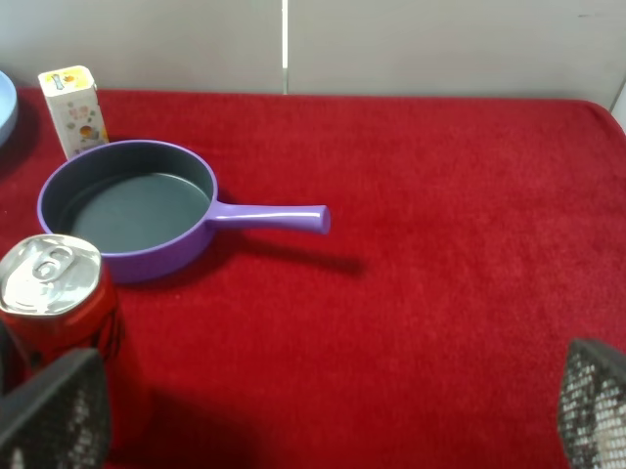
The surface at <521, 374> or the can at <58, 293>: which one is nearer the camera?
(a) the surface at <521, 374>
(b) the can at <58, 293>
b
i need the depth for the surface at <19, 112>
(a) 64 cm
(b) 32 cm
a
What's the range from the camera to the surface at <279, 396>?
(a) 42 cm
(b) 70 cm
a
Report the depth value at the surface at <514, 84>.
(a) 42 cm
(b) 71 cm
b
